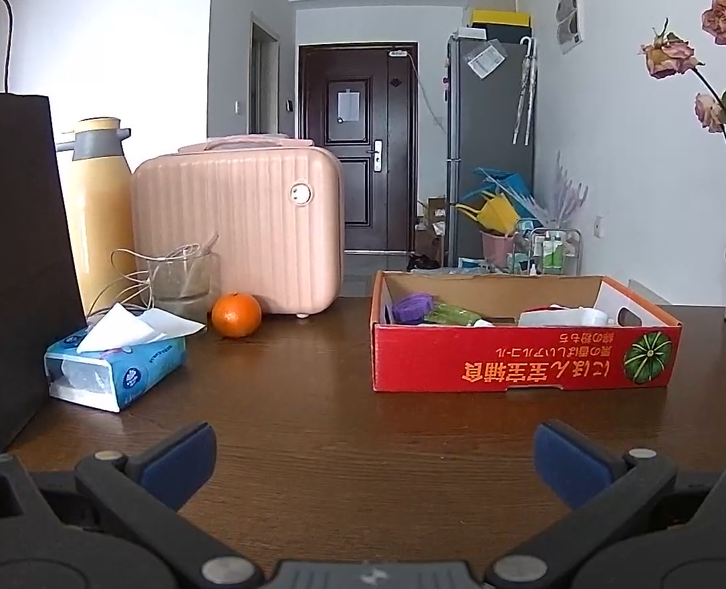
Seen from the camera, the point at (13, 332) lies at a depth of 385 millimetres.
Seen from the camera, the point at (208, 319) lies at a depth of 679 millimetres.
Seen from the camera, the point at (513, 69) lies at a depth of 2866 millimetres.
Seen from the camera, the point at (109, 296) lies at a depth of 702 millimetres.
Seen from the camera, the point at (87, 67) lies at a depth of 2631 millimetres.
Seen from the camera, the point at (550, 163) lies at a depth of 2633 millimetres.
